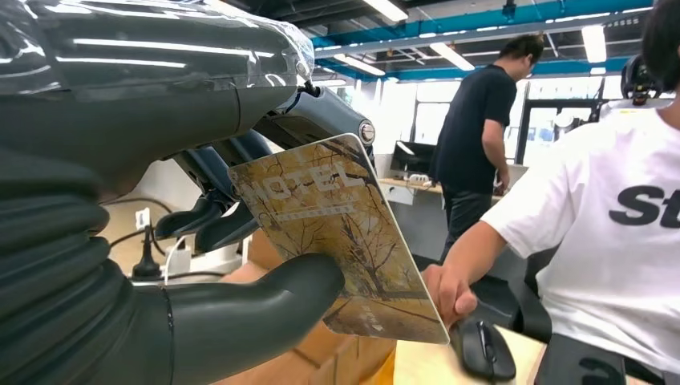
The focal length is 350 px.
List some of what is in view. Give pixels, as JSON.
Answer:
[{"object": "hotel room key", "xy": [340, 236]}]

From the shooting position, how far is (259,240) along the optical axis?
36.6cm
